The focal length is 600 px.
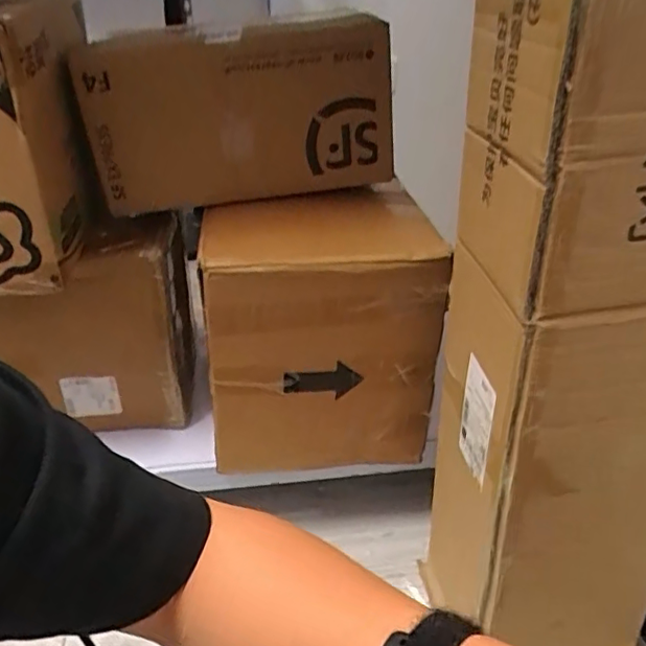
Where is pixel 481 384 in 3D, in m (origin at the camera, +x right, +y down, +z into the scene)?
(0.157, 0.061, 0.595)

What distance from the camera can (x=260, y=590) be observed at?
0.283m

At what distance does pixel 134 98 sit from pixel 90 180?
0.207 meters

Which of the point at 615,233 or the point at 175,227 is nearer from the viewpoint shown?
the point at 615,233

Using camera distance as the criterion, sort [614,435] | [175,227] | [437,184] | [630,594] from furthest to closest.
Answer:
[437,184], [175,227], [630,594], [614,435]

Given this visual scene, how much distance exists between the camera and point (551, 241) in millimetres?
424

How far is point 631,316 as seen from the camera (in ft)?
1.584

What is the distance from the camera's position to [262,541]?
0.304 m

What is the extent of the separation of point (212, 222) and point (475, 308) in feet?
1.174

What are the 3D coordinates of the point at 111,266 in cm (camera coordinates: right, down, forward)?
(-28.8, -7.7, 81.4)

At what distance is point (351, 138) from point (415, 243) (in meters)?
0.177

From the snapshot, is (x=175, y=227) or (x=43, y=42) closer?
(x=43, y=42)

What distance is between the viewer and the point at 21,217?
659mm

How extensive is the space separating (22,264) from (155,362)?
0.247m

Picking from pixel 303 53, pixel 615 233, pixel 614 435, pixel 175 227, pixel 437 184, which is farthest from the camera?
pixel 437 184

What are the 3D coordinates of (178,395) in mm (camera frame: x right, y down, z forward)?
(-220, 110, 911)

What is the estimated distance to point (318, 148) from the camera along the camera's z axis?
0.816m

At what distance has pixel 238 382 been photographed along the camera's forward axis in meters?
0.775

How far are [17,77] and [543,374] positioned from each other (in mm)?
571

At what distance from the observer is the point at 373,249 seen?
0.711 m

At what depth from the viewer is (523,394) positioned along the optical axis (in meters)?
0.507

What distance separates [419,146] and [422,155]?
23 mm

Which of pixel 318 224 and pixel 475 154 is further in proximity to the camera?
pixel 318 224
